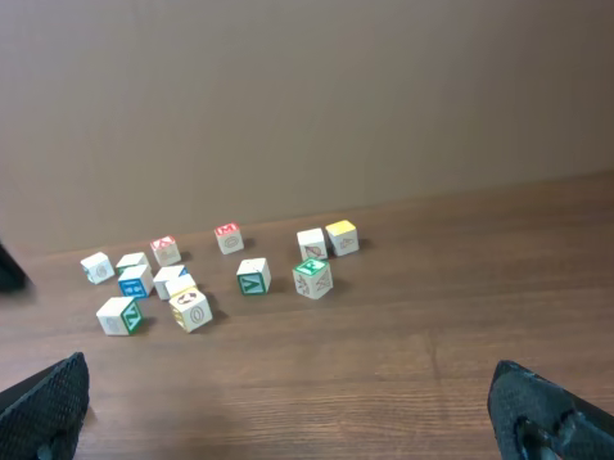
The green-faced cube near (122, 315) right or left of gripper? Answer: Left.
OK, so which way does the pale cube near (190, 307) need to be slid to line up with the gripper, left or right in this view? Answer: Right.
